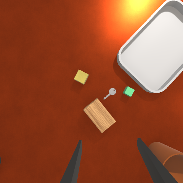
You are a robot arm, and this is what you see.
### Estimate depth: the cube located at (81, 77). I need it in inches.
about 15.0 inches

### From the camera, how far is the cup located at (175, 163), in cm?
about 36.2 centimetres

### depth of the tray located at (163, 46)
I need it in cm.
about 41.1 centimetres

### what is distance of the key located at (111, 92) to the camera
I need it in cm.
about 41.0 centimetres

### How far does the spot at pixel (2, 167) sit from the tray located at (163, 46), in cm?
about 62.7 centimetres

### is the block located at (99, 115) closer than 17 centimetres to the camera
no

